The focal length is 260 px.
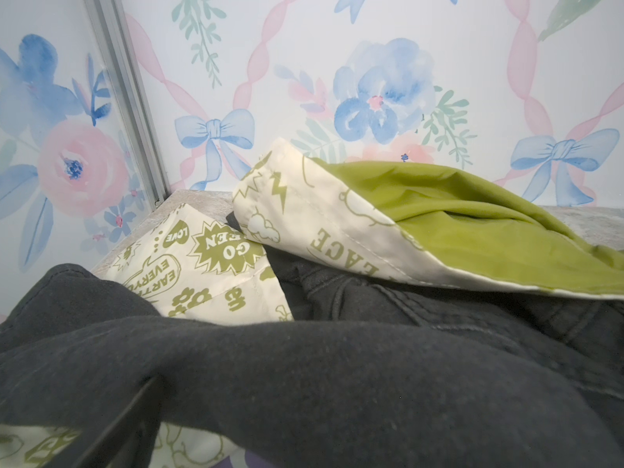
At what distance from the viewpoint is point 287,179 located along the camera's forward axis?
0.144 meters

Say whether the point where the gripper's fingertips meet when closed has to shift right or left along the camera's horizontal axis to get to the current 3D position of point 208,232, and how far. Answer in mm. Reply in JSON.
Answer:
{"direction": "left", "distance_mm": 73}

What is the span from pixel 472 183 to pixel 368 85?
26.9 centimetres

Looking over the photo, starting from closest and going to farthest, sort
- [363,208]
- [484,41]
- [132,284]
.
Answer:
[363,208] → [132,284] → [484,41]

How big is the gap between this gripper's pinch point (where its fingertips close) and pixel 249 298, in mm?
70

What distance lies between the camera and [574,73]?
15.99 inches

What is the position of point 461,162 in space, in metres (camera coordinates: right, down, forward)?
(0.250, -0.112, 0.468)

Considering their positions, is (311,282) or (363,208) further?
(311,282)

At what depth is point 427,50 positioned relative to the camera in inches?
15.45

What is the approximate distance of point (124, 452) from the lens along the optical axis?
0.067 m

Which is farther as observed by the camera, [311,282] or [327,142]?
[327,142]

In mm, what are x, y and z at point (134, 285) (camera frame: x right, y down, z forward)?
(-137, 37, 189)

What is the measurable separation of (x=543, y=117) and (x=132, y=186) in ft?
2.207

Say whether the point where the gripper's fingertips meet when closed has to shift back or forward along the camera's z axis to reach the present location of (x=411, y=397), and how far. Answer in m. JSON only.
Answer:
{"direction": "back", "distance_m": 0.024}

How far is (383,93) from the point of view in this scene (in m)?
0.419

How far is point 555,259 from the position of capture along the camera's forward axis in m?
0.170

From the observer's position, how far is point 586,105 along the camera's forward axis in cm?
42.6

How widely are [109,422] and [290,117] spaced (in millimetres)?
436

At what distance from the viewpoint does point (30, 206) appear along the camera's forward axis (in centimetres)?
27.2

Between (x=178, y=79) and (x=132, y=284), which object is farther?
(x=178, y=79)

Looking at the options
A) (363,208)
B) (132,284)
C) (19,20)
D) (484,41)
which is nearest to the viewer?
(363,208)

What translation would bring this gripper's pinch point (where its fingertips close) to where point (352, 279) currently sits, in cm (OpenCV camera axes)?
(3.1, -2.9, 5.3)

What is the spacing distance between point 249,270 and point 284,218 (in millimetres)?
44

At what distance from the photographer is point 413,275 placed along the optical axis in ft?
0.422

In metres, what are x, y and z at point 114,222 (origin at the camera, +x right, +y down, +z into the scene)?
(-0.322, -0.017, 0.399)

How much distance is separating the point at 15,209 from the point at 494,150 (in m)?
0.659

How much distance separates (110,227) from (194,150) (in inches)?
7.30
